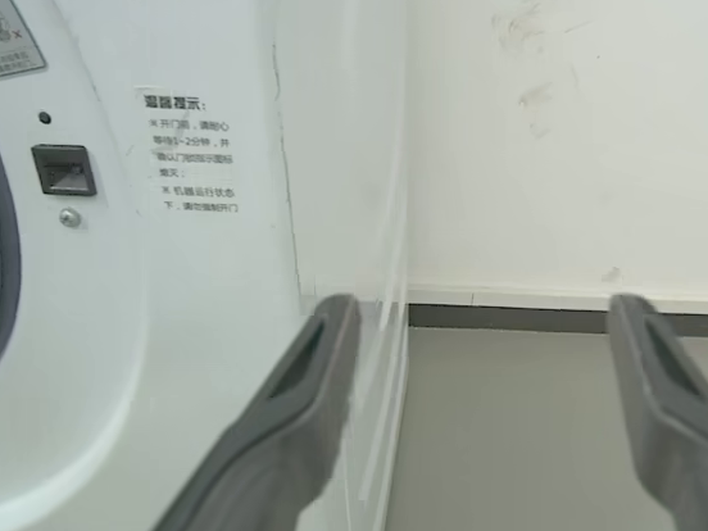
Where along the depth axis is the surface at [504, 58], counting from the camera?

82.1 cm.

How far does the dark baseboard seen at [516, 317] lie from the point of view of this shot?

99.2 cm.

In three-dimensional space, how far apart are the dark baseboard seen at [516, 317] and the white wall seen at [657, 54]?

44.3 cm.

Find which of the white wall seen at [657, 54] and the surface at [4, 522] lies farther from the camera.

The white wall seen at [657, 54].

